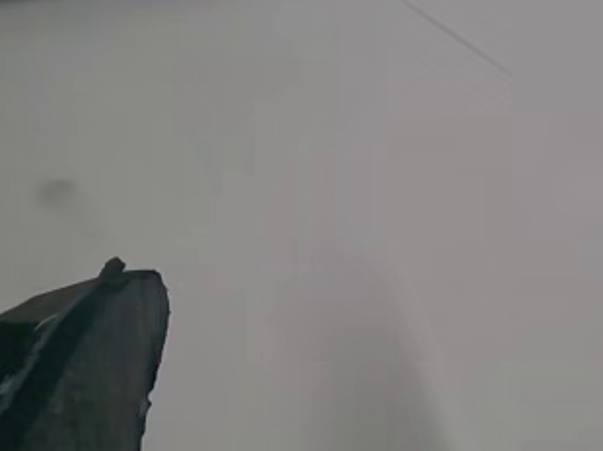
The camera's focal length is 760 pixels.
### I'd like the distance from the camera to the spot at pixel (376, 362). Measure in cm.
15.1 centimetres

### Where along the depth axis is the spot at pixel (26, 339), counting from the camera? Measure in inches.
2.9 inches

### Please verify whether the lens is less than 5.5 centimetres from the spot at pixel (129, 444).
no

